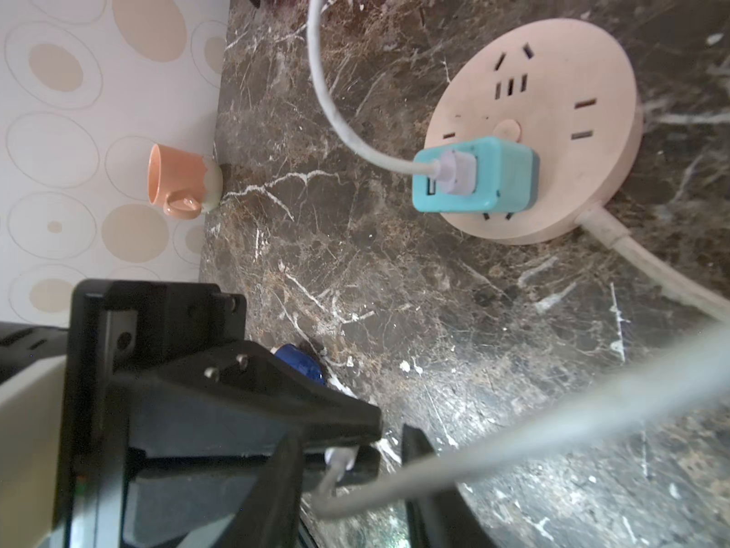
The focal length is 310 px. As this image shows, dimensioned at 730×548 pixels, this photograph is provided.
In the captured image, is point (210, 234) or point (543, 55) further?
point (210, 234)

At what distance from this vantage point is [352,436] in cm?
10.5

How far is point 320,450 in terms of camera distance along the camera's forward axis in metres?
0.10

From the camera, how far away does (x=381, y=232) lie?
0.26 m

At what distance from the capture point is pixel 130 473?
9.3cm

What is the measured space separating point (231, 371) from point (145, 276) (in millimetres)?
603

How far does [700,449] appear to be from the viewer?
5.28 inches

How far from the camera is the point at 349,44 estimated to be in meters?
0.29

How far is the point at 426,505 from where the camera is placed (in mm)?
70

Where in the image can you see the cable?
[532, 427]

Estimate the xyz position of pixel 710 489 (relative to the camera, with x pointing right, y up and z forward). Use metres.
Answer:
(0.142, -0.083, 0.132)

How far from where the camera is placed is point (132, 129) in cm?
51.1

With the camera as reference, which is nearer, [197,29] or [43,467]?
[43,467]

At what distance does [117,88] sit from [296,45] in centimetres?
35.4

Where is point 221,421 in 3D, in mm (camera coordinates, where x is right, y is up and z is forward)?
(-46, -43, 95)

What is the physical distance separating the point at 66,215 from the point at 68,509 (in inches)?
23.03

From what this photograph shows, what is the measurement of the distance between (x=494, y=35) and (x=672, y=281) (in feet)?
0.54

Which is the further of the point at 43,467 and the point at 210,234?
the point at 210,234
